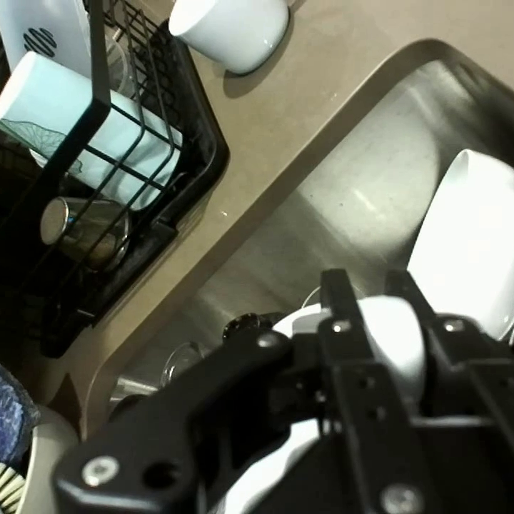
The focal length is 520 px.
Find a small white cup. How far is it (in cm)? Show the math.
Pixel: (233, 29)
Edge pixels: (177, 37), (282, 37)
Apparent span = 282 - 177 = 105 px
Real span ≈ 8.9 cm
Depth = focal length · real span / apparent span = 520 · 8.9 / 105 = 44.1 cm
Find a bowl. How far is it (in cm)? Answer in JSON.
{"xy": [477, 258], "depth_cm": 30.2}
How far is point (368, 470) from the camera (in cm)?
7.4
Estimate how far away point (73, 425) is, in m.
0.456
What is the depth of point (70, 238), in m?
0.456
